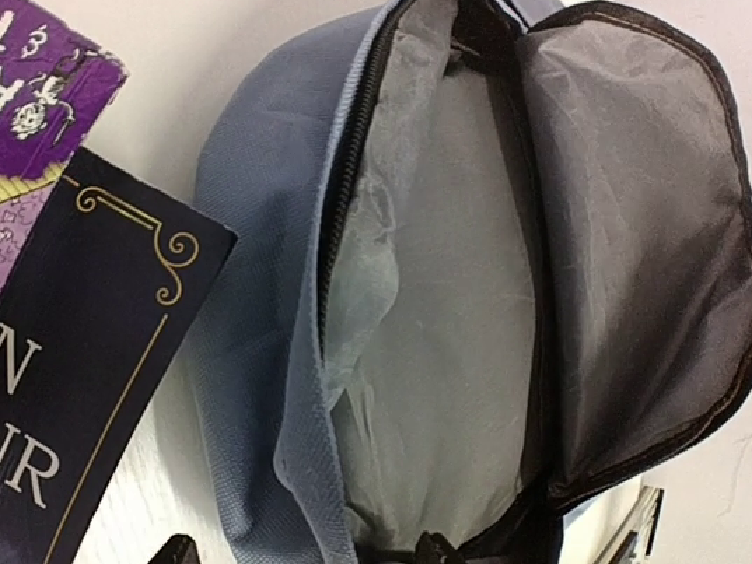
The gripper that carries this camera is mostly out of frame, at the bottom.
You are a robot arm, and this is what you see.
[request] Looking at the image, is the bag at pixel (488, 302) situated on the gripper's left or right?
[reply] Right.
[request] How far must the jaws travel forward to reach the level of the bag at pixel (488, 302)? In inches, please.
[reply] About 5.1 in.
